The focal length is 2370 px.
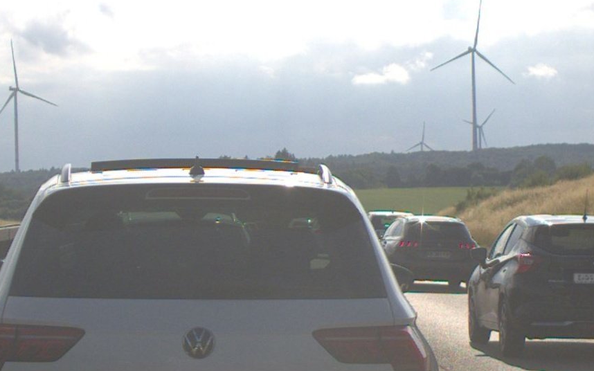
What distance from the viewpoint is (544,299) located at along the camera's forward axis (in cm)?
2347

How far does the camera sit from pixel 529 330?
77.9 ft

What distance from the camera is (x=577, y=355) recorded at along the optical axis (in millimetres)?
24631

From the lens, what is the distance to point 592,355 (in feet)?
80.8
